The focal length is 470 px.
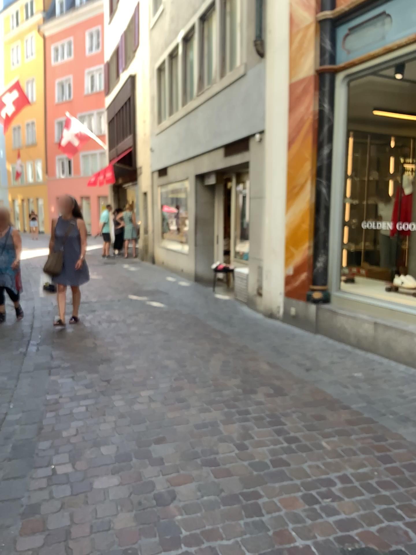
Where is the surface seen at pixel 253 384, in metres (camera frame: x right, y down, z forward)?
(0.37, 0.89, 3.86)

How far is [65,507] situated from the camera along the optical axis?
7.30 feet

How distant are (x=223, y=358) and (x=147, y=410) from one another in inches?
54.9

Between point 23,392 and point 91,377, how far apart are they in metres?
0.54

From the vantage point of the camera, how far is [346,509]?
7.21 feet

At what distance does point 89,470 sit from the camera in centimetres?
253

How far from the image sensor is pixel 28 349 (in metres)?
4.86

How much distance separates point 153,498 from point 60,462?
0.68 m

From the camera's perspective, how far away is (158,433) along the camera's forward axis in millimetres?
2941

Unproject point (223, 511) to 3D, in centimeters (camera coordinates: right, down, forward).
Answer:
(7, 110, 217)

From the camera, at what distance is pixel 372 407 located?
341 cm

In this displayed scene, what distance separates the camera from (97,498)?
89.8 inches

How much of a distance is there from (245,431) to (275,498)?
0.72m

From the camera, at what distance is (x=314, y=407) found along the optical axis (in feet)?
11.1

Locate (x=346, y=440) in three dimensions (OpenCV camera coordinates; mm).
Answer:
(857, 1021, 2896)

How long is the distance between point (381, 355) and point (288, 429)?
2047 millimetres

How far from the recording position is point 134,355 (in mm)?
4594
